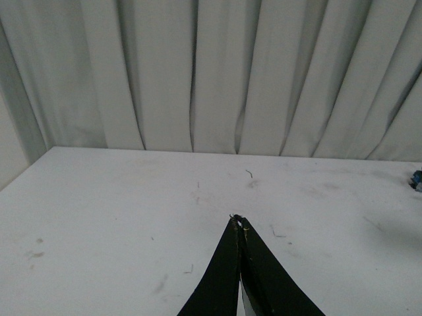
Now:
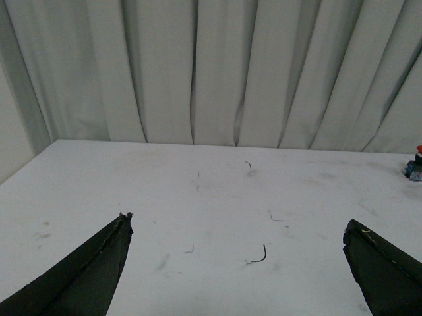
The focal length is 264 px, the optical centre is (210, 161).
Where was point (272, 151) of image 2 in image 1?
[274, 160]
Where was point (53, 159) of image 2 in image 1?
[48, 168]
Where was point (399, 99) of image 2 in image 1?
[406, 106]
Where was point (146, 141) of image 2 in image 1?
[144, 148]
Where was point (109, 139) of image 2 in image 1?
[107, 146]
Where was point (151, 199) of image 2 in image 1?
[149, 213]
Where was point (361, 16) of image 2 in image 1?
[368, 21]
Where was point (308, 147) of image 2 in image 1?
[311, 155]
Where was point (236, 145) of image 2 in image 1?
[237, 152]
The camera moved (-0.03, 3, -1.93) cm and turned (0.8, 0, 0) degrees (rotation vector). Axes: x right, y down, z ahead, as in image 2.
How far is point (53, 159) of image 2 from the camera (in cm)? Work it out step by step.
In image 1: (48, 168)
Lens distortion: small
Without the rotation = (48, 168) rotated by (-0.8, 0, 0) degrees = (48, 172)
Disparity in y = 172 - 159 = 13 px
Pixels from centre = 172 - 161 = 11 px
Depth = (focal length · move down - pixels from centre · move ahead) / disparity = (264 · 3 - 11 · (-1.93)) / 13 = (792 - (-21.23)) / 13 = 813.23 / 13 = 62.6 cm
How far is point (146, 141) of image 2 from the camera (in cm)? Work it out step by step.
In image 1: (144, 148)
Lens distortion: small
Without the rotation = (144, 148) rotated by (-0.8, 0, 0) degrees = (144, 152)
Disparity in y = 152 - 141 = 11 px
Pixels from centre = 152 - 161 = -9 px
Depth = (focal length · move down - pixels from centre · move ahead) / disparity = (264 · 3 - (-9) · (-1.93)) / 11 = (792 - 17.37) / 11 = 774.63 / 11 = 70.4 cm
